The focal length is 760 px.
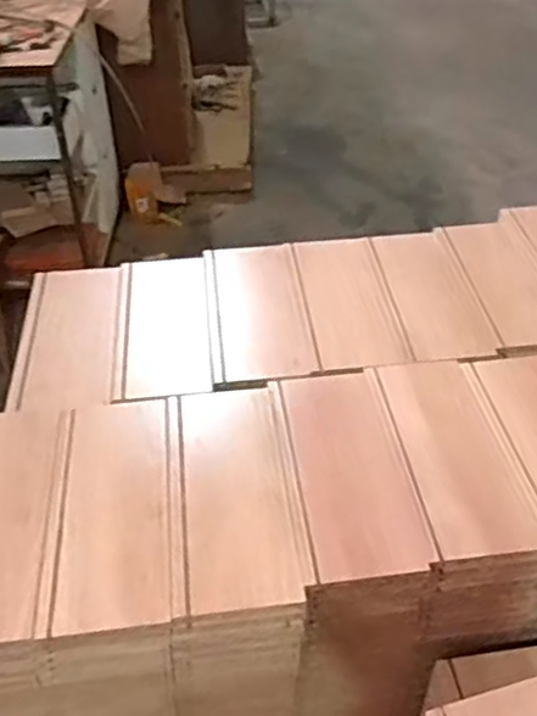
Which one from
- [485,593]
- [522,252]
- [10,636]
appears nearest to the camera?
[10,636]

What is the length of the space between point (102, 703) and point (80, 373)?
38.8 centimetres

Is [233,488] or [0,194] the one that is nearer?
[233,488]

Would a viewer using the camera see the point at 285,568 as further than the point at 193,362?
No

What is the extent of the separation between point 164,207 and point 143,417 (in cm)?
194.7

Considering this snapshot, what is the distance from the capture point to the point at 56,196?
7.446ft

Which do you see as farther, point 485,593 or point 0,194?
point 0,194

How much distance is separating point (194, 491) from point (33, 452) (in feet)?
0.631

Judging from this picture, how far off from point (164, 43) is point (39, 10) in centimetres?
46.2

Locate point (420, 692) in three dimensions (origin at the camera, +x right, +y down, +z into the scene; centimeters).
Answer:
(17.5, 38.4, 87.7)

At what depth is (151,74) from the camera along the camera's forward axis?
254.0 cm

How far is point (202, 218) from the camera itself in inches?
109.81

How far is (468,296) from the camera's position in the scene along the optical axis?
42.58 inches

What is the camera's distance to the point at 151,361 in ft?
3.249

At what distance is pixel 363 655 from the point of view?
828 millimetres

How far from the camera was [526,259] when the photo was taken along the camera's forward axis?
114.2 cm

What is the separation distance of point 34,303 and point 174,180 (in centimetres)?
173.7

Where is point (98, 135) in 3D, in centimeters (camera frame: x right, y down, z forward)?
(-54.1, -70.5, 238.8)

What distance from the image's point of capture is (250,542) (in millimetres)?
774

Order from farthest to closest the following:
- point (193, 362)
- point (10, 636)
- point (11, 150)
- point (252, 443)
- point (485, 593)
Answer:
point (11, 150) → point (193, 362) → point (252, 443) → point (485, 593) → point (10, 636)

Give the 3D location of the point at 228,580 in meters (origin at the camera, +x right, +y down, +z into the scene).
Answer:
(-0.039, 0.216, 0.740)

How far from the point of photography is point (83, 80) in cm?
221.9

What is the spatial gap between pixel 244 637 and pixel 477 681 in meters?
0.257
